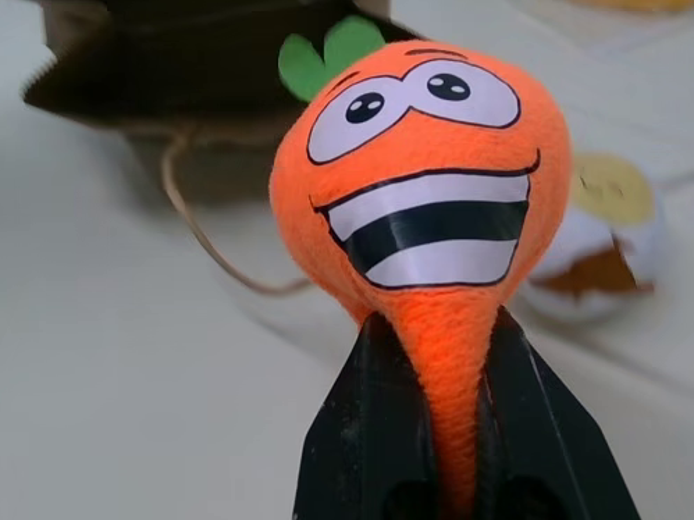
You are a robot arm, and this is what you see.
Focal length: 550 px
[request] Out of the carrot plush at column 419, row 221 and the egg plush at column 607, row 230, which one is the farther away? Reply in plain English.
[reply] the egg plush
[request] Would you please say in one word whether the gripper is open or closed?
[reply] Closed
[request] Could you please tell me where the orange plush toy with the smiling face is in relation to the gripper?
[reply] The orange plush toy is between the black jaws of the gripper.
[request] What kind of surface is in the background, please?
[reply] A plain white surface
